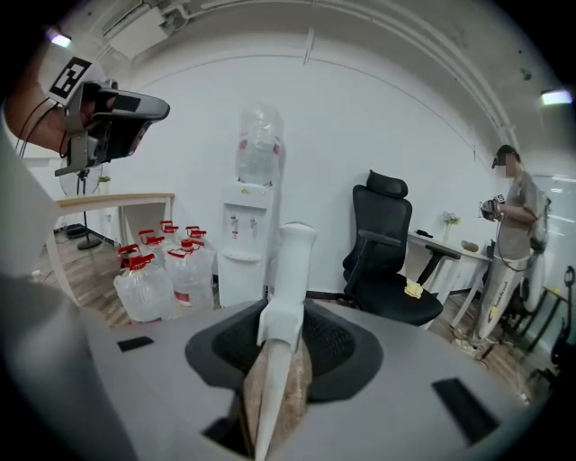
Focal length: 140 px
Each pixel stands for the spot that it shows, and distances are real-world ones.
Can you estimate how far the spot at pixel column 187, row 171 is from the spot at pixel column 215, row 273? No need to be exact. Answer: 86 cm
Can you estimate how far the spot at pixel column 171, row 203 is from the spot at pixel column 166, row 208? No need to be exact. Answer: 6 cm
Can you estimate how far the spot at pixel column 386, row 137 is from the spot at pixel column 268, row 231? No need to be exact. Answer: 118 cm
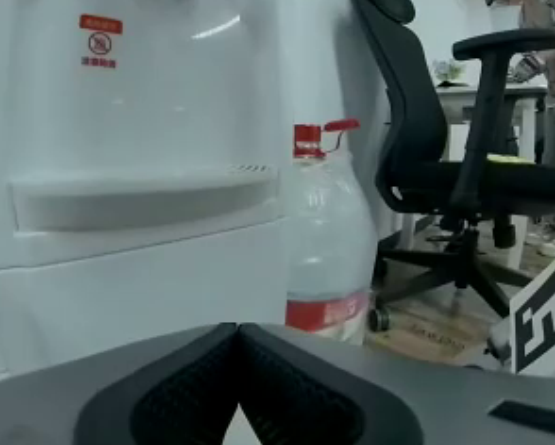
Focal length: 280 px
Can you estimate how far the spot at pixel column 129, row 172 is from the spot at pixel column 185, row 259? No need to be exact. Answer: 8 cm
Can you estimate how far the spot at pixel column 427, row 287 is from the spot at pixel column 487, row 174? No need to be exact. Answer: 38 cm
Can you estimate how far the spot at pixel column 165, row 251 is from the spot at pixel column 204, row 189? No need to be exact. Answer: 6 cm
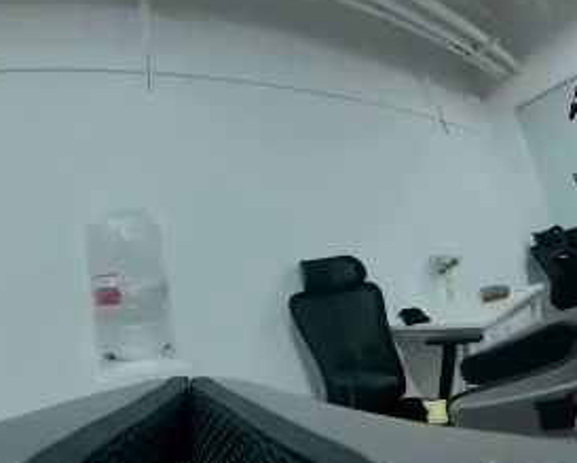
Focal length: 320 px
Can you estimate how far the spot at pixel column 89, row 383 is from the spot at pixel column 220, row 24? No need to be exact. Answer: 197 cm
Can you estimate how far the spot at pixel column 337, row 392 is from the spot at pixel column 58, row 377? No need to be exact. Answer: 104 cm
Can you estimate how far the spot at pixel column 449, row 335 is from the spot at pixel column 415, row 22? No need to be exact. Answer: 215 cm
